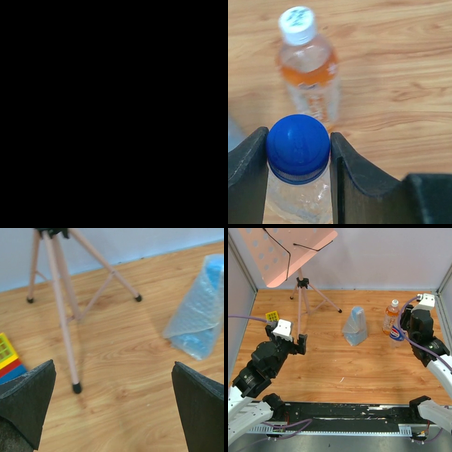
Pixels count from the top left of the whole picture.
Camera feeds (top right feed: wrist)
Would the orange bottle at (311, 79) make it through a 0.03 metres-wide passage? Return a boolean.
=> False
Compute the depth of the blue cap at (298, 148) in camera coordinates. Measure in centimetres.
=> 11.9 centimetres
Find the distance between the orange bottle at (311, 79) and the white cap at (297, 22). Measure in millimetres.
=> 61 millimetres
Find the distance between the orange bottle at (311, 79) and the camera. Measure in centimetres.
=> 27.3 centimetres
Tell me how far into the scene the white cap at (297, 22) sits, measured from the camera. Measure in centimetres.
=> 23.5 centimetres
